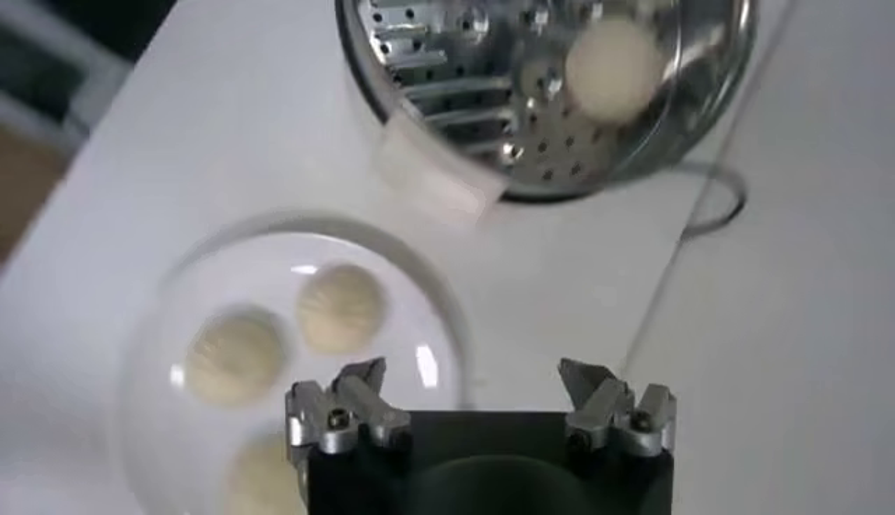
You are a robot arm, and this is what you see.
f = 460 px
(1) Would the baozi go between two walls 7 in apart?
Solution: yes
(2) Between the baozi seen at (340,308) and the plate seen at (281,258), how far is it? Measure in inches. Answer in a sentence.
Solution: I'd say 2.7 in.
(3) Please tell me the depth of the plate as seen from the camera. Measure in inches. Answer in a sentence.
Solution: I'd estimate 16.1 in.
